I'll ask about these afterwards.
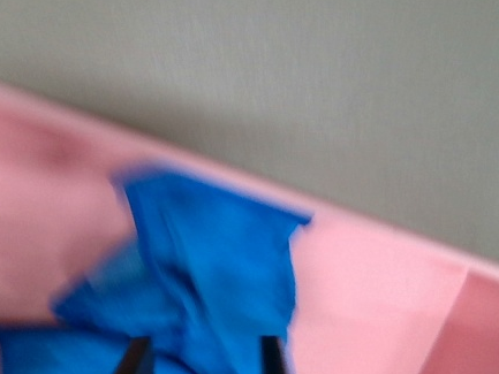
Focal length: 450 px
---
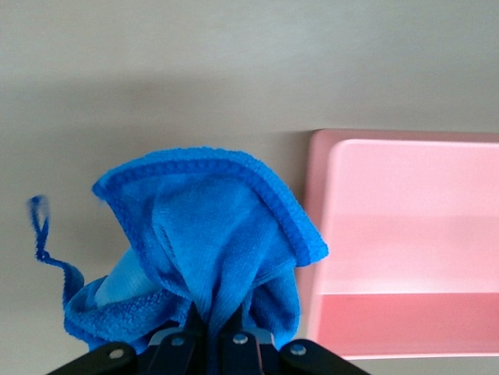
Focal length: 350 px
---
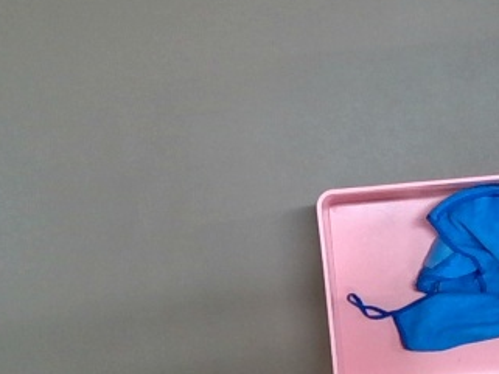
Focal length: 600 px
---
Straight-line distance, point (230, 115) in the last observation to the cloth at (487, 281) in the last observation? 309 millimetres
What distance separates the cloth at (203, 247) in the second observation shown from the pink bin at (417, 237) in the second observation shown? 374 millimetres
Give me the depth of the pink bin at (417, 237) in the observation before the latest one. 437 millimetres
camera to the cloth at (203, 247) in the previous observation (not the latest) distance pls 144 millimetres
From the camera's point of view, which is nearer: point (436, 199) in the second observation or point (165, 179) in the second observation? point (165, 179) in the second observation
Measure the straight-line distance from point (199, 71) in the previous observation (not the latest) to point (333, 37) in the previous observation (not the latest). 140 millimetres
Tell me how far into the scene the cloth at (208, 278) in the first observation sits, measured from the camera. 196 millimetres
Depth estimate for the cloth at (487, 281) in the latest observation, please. 571 millimetres
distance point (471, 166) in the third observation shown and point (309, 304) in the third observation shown 220 millimetres
